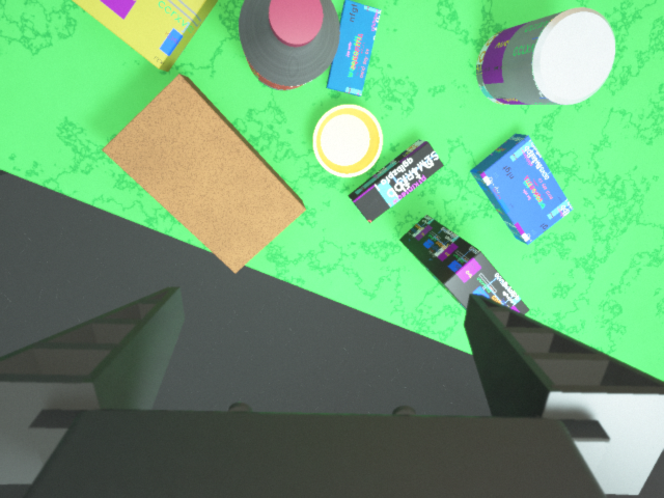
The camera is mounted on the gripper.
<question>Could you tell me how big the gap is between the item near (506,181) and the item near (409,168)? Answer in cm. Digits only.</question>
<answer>4</answer>
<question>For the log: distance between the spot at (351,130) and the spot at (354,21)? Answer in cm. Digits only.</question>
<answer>10</answer>
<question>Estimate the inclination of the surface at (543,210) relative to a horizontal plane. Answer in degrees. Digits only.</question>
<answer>0</answer>
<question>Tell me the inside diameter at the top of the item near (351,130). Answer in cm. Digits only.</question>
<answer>7</answer>
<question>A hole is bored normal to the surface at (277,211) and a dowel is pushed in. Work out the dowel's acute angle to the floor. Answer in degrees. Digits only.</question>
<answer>90</answer>
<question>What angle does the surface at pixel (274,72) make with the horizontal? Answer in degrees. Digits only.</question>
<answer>61</answer>
